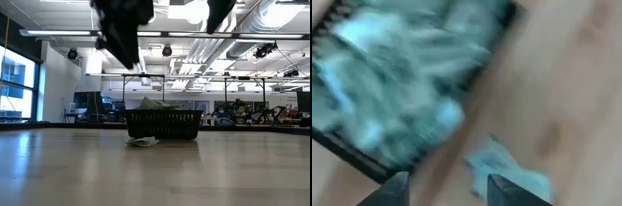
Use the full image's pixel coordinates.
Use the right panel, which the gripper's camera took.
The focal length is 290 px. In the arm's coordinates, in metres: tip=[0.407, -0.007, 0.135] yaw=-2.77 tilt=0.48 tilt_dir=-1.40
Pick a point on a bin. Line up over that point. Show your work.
Bin: pixel (393, 73)
Spot straight below the gripper: (422, 181)
Error right in the picture ≈ -0.025 m
Error up in the picture ≈ 0.068 m
Picture right, in the arm's axes = (cos(yaw), sin(yaw)) = (cos(-2.77), sin(-2.77)) = (-0.932, -0.363)
Picture up, in the arm's axes = (-sin(yaw), cos(yaw)) = (0.363, -0.932)
Move = error right × picture right + error up × picture up = -0.025 × (-0.932, -0.363) + 0.068 × (0.363, -0.932) = (0.048, -0.054) m
Target = tip + move = (0.407, -0.007) + (0.048, -0.054) = (0.455, -0.061) m
Length of the move = √(0.048² + (-0.054)²) = 0.072 m
Already lined up (within 0.02 m)? 0.072 ≥ 0.02, so no
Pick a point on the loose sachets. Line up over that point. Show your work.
Loose sachets: pixel (509, 168)
Spot straight below the gripper: (422, 181)
Error right in the picture ≈ 0.074 m
Error up in the picture ≈ 0.010 m
Picture right, in the arm's axes = (cos(yaw), sin(yaw)) = (cos(-2.77), sin(-2.77)) = (-0.932, -0.363)
Picture up, in the arm's axes = (-sin(yaw), cos(yaw)) = (0.363, -0.932)
Move = error right × picture right + error up × picture up = 0.074 × (-0.932, -0.363) + 0.010 × (0.363, -0.932) = (-0.065, -0.036) m
Target = tip + move = (0.407, -0.007) + (-0.065, -0.036) = (0.342, -0.043) m
Length of the move = √((-0.065)² + (-0.036)²) = 0.074 m
Already lined up (within 0.02 m)? 0.074 ≥ 0.02, so no
